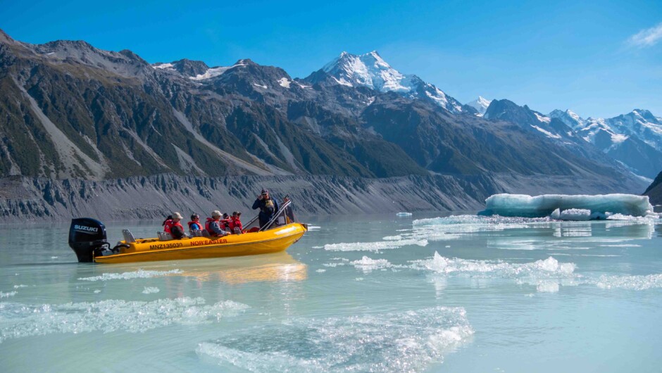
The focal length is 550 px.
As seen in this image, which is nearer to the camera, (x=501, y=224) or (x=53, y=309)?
(x=53, y=309)

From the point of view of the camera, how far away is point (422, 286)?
488 inches

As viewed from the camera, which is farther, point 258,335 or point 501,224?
point 501,224

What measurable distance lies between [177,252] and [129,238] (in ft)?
5.15

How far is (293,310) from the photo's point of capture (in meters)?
9.87

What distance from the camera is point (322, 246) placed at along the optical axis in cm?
2539

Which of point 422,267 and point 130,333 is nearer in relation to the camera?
point 130,333

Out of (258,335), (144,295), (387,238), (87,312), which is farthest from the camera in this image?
(387,238)

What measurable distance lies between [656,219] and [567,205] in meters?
8.66

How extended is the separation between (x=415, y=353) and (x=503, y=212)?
54.9 metres

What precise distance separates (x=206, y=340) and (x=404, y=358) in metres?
2.87

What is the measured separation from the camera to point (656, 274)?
13.6 meters

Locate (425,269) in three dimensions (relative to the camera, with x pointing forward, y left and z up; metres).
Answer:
(15.27, -2.60, -2.30)

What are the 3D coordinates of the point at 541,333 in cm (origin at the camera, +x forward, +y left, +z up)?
(795, -302, -211)

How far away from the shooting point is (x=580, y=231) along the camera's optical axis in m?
34.5

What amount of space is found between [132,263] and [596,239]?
21146mm

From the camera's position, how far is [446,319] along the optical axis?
344 inches

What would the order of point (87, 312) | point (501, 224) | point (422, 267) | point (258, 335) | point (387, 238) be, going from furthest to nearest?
1. point (501, 224)
2. point (387, 238)
3. point (422, 267)
4. point (87, 312)
5. point (258, 335)

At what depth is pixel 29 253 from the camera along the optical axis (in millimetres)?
23609

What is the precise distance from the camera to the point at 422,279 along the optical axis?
13375 millimetres

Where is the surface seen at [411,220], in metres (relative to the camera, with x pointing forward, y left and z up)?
(68.38, -9.97, -4.22)

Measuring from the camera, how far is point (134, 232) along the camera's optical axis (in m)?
42.7

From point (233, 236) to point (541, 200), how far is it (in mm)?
44123
